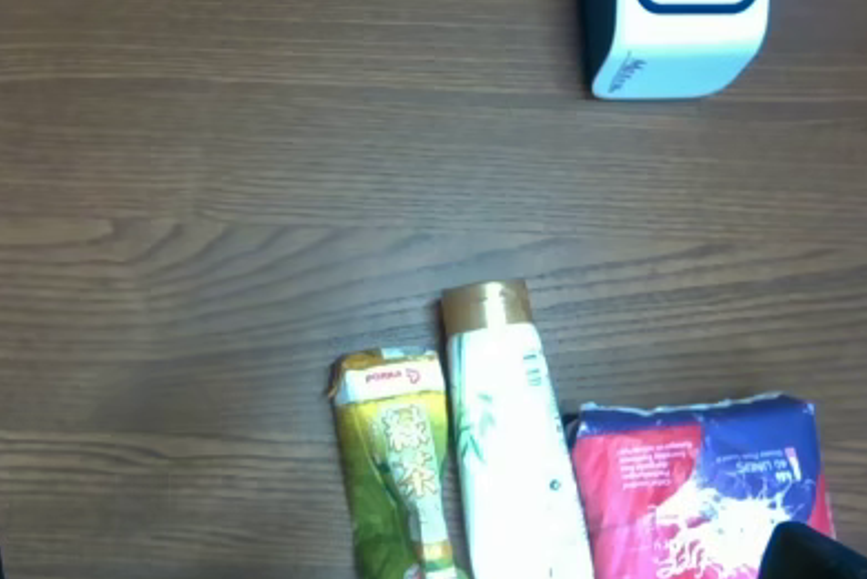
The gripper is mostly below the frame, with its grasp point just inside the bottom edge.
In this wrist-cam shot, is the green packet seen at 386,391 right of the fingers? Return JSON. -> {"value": true}
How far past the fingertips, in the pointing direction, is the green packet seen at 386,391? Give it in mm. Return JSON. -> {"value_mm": 243}
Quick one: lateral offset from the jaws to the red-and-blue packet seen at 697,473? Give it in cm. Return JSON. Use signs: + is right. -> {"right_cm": 16.6}
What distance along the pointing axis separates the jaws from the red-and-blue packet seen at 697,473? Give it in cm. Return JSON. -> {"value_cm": 21.7}
